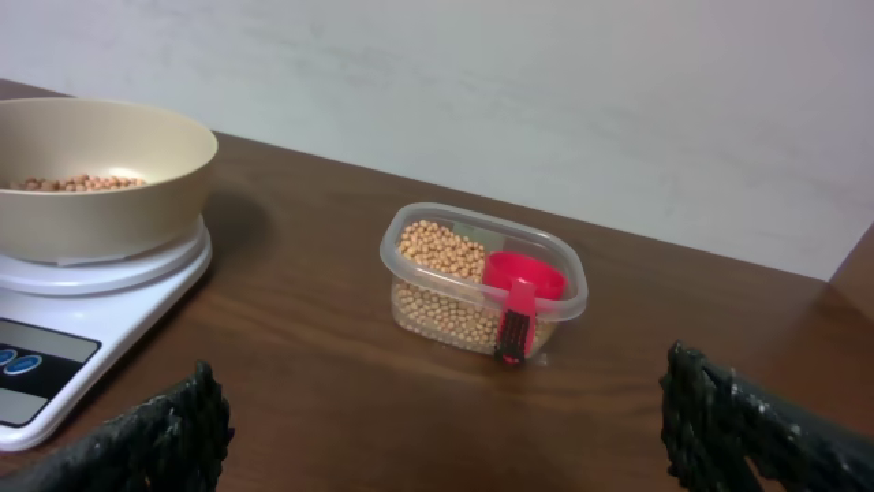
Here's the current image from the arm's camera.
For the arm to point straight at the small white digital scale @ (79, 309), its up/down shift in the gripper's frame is 8.1 centimetres down.
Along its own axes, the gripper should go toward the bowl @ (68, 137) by 29.0 centimetres to the left and 0.3 centimetres up.
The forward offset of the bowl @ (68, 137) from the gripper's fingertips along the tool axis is 27.7 centimetres.
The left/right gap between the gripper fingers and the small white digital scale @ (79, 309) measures 22.4 centimetres to the left.
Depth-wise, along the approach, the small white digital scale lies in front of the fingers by 16.1 centimetres.
